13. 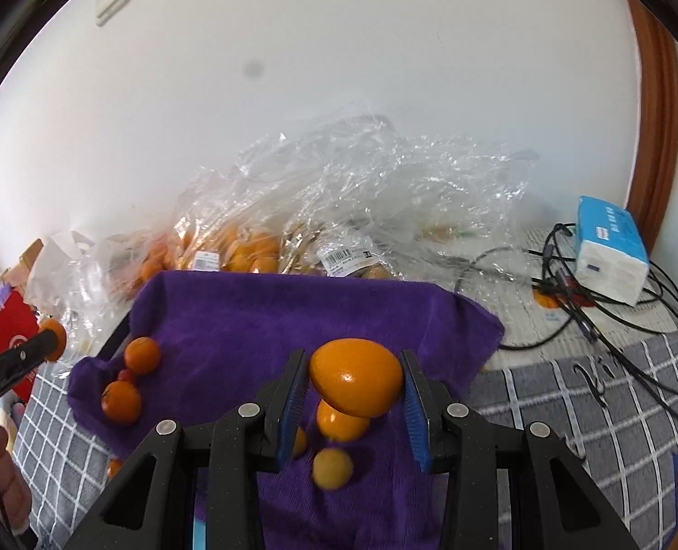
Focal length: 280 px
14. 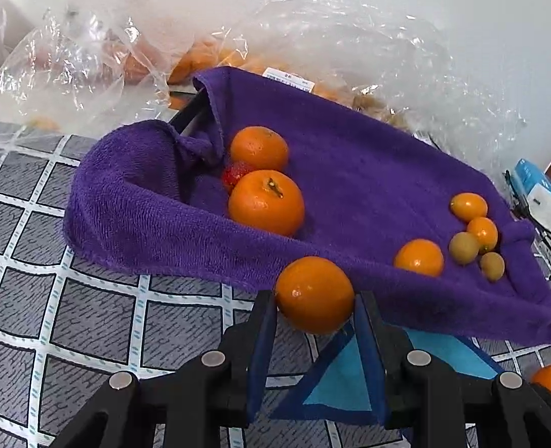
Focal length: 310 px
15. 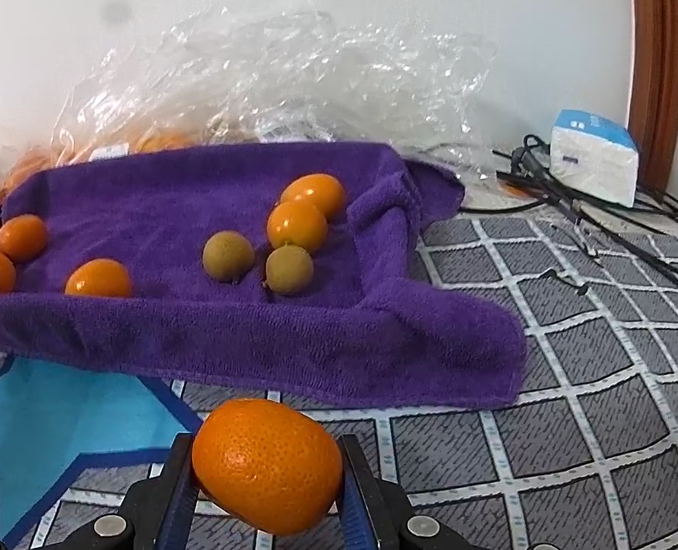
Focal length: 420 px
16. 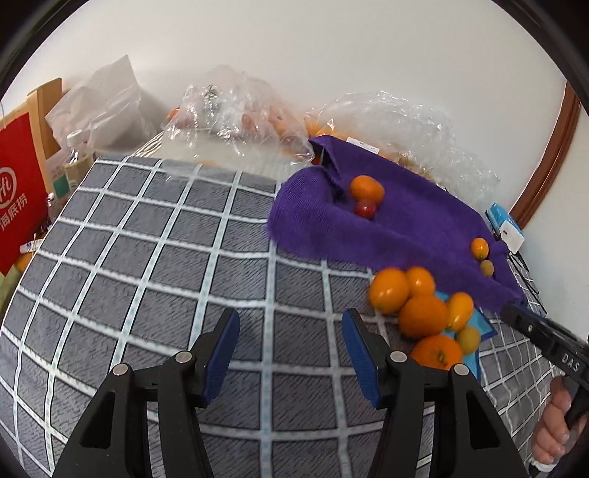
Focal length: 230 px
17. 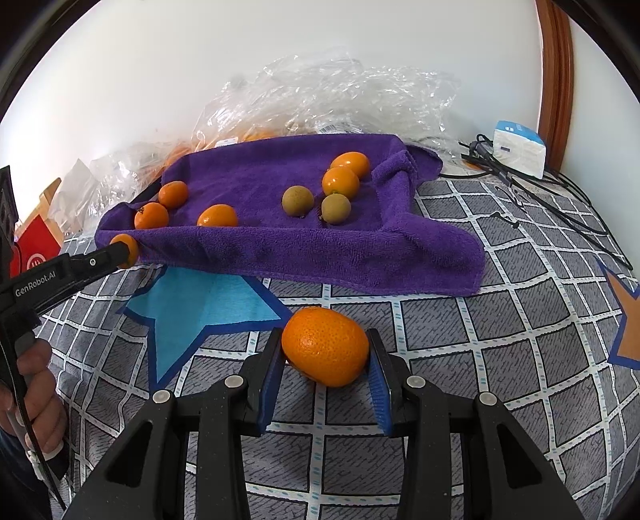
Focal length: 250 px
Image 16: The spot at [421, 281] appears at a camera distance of 158 mm.
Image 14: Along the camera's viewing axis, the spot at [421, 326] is 165 mm out.
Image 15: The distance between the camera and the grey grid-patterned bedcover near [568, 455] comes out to 136 mm.
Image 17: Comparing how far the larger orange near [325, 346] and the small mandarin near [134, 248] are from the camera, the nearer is the larger orange.
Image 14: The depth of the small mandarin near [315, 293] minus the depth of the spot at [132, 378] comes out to 45 mm.
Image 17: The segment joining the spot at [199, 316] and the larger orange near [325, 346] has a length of 106 mm.
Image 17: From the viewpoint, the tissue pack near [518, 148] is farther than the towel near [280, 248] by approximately 90 mm.
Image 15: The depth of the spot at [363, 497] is 83 mm.
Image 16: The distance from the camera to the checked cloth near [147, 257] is 136 mm.
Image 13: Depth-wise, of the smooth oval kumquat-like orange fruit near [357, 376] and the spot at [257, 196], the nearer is the smooth oval kumquat-like orange fruit near [357, 376].
